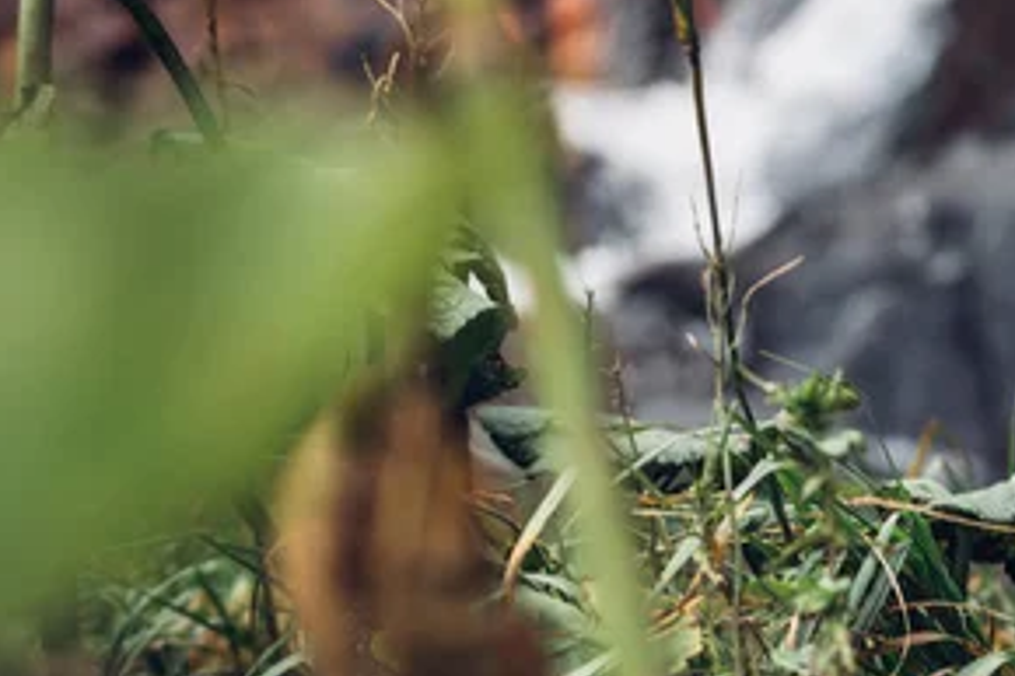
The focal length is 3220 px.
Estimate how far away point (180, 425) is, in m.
0.497
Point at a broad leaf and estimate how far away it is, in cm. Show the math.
Pixel: (628, 443)
Opposite edges: (484, 429), (750, 460)
Size in pixels = √((750 − 484)² + (460 − 429)²) = 268 px
Actual size ≈ 9.4 cm
Depth = focal length × actual size / size in pixels = 3220 × 9.4 / 268 = 112.9 cm
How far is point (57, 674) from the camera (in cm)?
109.4
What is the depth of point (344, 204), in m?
0.503
